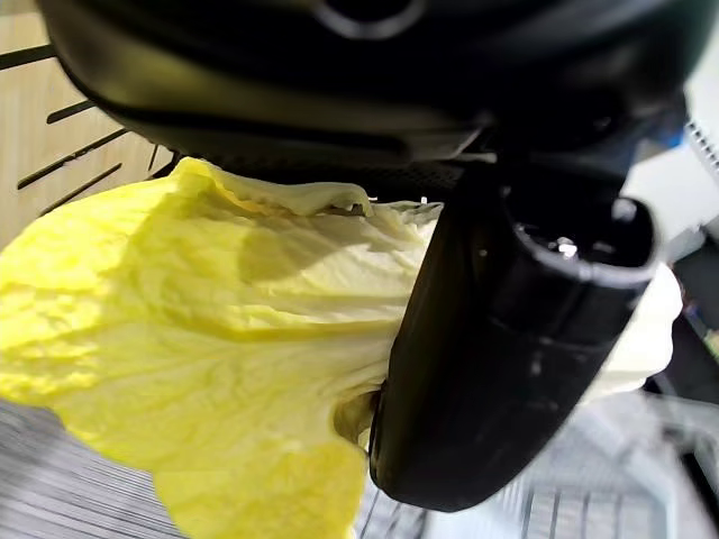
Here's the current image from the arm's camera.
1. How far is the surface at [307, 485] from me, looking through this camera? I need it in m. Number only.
0.097
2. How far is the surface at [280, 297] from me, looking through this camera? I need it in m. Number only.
0.087
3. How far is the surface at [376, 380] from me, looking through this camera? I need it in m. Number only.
0.083
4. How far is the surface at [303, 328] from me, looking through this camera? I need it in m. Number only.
0.086
